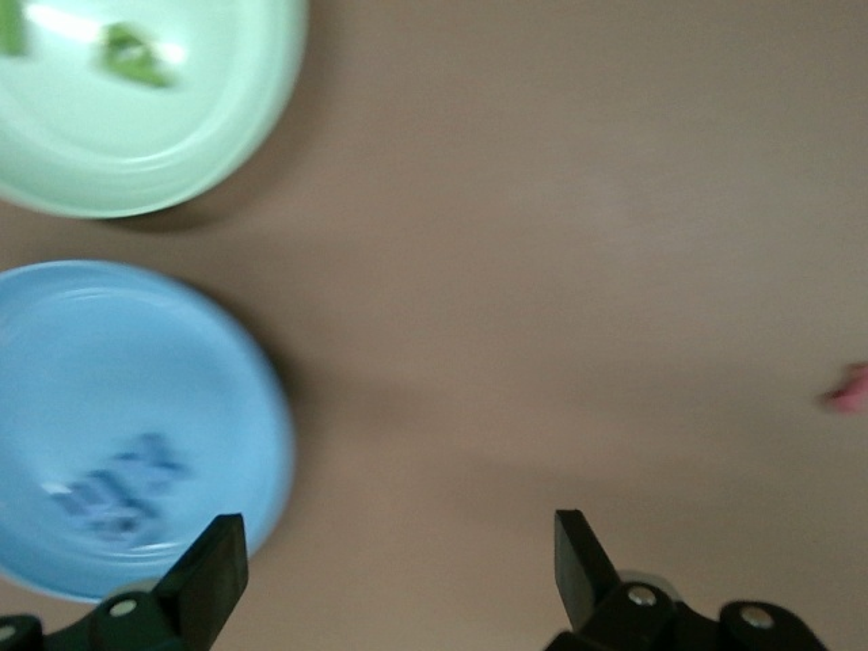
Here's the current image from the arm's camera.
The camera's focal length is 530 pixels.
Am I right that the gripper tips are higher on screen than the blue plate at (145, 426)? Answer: No.
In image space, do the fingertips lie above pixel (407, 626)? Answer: Yes.
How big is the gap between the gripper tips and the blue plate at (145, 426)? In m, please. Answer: Approximately 0.211 m.
